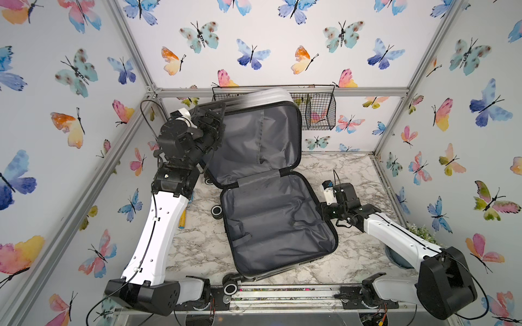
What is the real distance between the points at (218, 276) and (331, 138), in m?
0.915
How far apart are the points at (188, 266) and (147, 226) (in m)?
0.506
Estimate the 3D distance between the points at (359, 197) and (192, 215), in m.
0.832
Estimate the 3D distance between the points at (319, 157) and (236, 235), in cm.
65.6
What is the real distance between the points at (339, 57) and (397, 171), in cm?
65.2
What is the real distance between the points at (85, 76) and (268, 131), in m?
0.641
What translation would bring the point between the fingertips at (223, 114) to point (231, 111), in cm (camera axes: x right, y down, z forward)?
1.5, -2.1, 4.1
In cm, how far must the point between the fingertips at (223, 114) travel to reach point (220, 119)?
10.2
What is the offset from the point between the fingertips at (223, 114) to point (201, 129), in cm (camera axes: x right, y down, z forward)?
-4.0, 6.4, -8.0
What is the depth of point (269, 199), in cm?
101.6
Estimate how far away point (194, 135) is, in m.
0.527
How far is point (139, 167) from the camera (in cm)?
90.9
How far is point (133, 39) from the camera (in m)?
0.795
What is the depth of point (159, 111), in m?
1.009
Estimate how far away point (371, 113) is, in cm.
104.7
